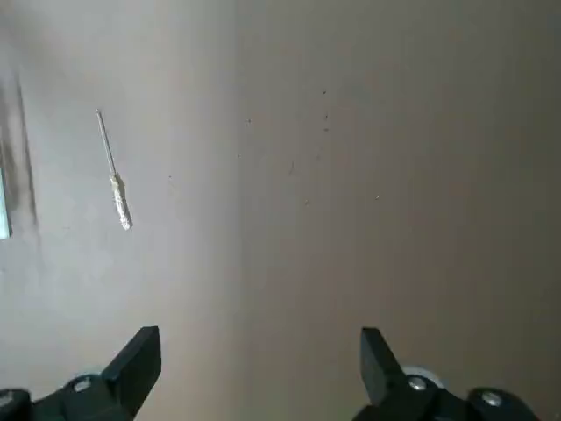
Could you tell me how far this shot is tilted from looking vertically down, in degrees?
11
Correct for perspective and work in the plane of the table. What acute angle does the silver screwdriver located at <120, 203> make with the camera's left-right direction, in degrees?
81
